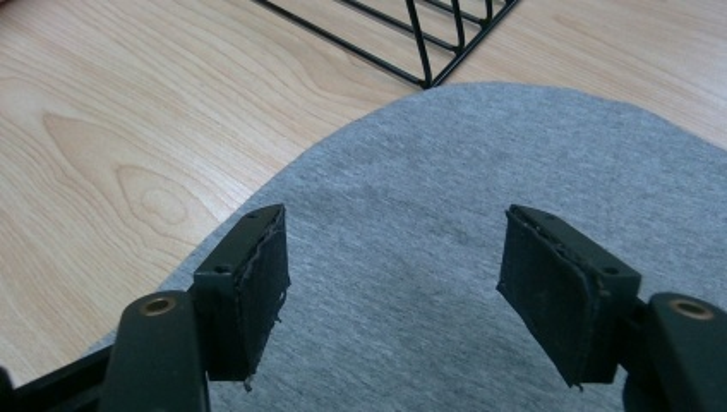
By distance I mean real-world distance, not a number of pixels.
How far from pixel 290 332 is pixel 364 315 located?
0.027 metres

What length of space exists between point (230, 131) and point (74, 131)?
0.076m

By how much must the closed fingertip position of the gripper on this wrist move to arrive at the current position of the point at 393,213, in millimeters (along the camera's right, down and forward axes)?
(4, -3, 41)

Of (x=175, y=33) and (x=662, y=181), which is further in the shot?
(x=175, y=33)

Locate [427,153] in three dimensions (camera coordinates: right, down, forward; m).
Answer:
(0.029, -0.023, 0.167)

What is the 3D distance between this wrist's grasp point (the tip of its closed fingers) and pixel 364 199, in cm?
4.4

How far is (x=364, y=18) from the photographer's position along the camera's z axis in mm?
222

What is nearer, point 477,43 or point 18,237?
point 18,237

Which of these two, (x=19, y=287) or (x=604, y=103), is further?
(x=604, y=103)

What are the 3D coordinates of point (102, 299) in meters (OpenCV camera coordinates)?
(-0.099, 0.036, 0.140)

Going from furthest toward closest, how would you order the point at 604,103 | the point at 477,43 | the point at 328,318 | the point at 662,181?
1. the point at 477,43
2. the point at 604,103
3. the point at 662,181
4. the point at 328,318

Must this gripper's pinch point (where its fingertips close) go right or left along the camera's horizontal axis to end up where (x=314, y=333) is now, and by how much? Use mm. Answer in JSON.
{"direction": "left", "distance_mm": 26}

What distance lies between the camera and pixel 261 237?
8.3 centimetres

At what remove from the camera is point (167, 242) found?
0.498ft

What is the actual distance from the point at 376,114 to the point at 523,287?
0.108 m

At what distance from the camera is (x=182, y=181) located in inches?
6.54

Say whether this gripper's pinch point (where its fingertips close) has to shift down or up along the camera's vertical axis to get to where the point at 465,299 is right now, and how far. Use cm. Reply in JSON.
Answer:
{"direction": "down", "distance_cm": 2.8}

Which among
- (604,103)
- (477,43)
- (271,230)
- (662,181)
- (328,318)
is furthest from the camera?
(477,43)

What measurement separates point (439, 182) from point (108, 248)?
5.49 inches

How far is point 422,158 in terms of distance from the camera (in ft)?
0.543

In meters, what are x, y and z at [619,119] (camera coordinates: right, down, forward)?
(0.122, -0.041, 0.175)

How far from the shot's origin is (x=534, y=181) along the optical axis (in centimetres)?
16.1

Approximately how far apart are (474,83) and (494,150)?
0.133 ft

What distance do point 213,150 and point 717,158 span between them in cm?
22.7

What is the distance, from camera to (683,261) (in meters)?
0.142

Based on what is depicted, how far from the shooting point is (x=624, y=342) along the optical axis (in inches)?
2.61

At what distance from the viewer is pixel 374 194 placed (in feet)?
0.510
